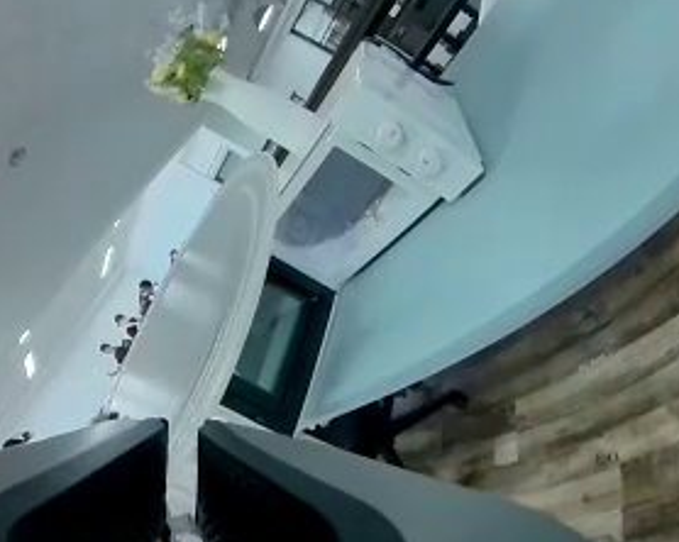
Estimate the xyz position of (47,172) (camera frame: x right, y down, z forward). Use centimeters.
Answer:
(-293.8, -103.3, 289.3)

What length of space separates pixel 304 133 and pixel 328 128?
0.450ft

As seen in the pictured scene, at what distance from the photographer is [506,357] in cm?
127.5

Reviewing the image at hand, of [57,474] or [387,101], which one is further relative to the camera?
[387,101]

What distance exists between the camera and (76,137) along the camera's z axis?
10.365 ft

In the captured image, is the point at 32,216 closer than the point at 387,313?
No

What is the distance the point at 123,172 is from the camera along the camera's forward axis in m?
3.545

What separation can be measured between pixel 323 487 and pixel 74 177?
4190mm

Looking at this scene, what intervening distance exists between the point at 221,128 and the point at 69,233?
11.165 ft

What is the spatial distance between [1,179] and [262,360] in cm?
380.5

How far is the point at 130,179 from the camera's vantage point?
358.6 centimetres

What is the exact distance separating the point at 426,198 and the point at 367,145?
15.3cm

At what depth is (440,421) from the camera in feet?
4.508

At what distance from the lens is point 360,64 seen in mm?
572

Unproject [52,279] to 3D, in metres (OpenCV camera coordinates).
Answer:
(-2.538, 0.125, 2.641)

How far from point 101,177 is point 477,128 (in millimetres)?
3916

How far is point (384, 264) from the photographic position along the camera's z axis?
0.749m

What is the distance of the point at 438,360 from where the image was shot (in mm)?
510

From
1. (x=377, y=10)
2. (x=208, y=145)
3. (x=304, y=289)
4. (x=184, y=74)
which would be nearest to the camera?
(x=184, y=74)

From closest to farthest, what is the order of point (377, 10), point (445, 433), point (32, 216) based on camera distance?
1. point (377, 10)
2. point (445, 433)
3. point (32, 216)

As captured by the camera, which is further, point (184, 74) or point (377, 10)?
point (377, 10)

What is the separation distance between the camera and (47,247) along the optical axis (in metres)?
2.689

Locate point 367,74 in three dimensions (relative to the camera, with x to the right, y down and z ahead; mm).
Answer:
(58, -299, 550)
